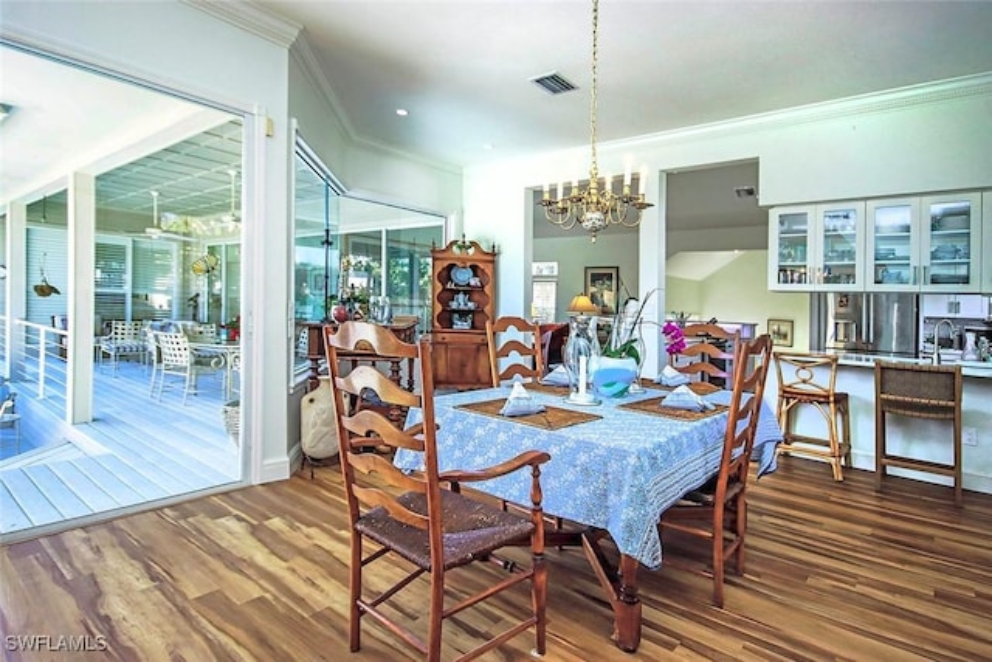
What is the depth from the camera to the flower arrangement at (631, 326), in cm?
256.8
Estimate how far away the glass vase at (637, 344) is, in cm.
258.2
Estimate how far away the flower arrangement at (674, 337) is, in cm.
259.2
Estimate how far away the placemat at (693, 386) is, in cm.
277.6
